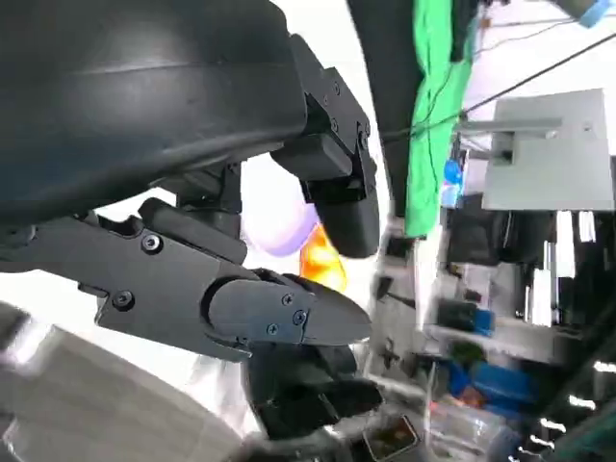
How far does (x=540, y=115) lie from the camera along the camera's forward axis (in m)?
1.222

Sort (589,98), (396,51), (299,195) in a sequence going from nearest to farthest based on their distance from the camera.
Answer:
1. (299,195)
2. (396,51)
3. (589,98)

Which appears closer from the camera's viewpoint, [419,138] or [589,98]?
[419,138]

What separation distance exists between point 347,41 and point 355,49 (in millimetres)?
37

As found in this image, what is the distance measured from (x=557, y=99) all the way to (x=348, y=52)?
102.1cm

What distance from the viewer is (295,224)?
0.417 metres

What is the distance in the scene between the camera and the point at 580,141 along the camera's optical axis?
1097 millimetres

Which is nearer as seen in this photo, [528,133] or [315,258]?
[315,258]

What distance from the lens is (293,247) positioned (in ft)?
1.306

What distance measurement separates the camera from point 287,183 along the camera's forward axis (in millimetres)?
405

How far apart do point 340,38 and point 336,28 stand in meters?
0.020

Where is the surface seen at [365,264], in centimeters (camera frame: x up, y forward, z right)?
(-7.0, 83.5, 11.4)

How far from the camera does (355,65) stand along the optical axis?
57.9 cm

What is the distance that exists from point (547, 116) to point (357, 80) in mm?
922

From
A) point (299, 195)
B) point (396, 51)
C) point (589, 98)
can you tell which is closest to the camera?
point (299, 195)

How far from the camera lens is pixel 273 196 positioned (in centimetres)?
38.5

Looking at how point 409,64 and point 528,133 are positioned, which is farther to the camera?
point 528,133

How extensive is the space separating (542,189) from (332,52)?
2.858ft

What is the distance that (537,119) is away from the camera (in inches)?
47.75

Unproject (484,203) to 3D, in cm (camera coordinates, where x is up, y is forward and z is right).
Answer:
(8.9, 115.6, 52.4)

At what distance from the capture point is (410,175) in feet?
2.490

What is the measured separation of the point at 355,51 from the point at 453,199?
0.729 m

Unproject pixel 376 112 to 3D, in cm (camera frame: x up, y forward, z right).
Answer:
(21.9, 68.8, 11.6)
